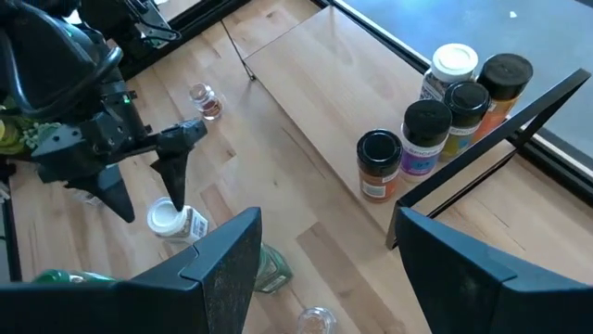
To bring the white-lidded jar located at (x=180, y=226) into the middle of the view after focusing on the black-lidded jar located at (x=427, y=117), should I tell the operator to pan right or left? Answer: left
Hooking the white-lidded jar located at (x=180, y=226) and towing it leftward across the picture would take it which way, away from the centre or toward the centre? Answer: away from the centre
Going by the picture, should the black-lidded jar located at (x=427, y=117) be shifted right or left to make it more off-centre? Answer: right
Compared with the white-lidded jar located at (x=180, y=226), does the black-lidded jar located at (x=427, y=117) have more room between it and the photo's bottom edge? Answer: yes
